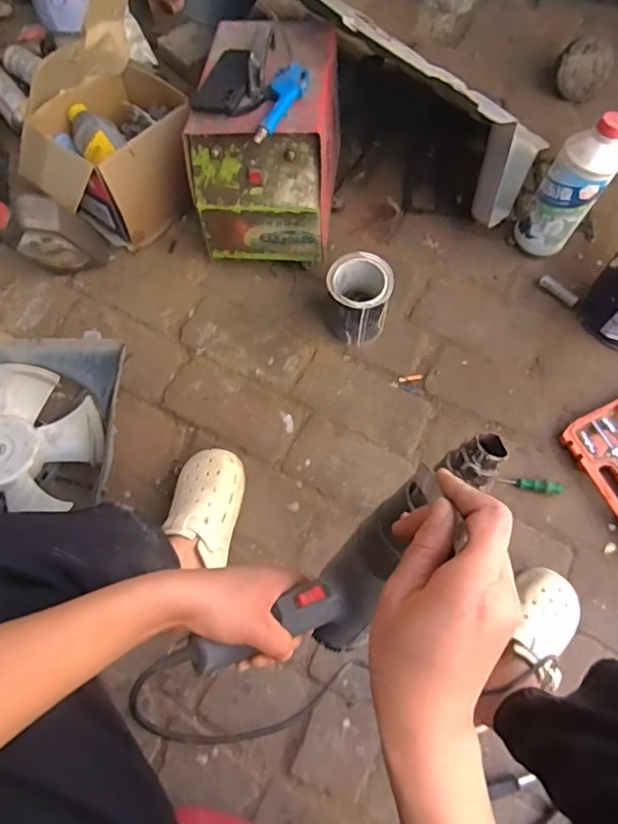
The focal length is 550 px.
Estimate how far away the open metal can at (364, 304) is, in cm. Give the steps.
Edge pixels: (360, 251), (360, 346)
Real size ≈ 16.4 cm
Apparent size = 346 - 251 = 95 px
Distance = focal length · real size / apparent size = 550 · 16.4 / 95 = 94.9 cm
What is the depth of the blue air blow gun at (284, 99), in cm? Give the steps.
Edge pixels: (308, 71), (253, 140)
Real size ≈ 13.3 cm
Apparent size = √((308 - 253)² + (140 - 71)²) = 88 px
Distance = focal length · real size / apparent size = 550 · 13.3 / 88 = 83.1 cm
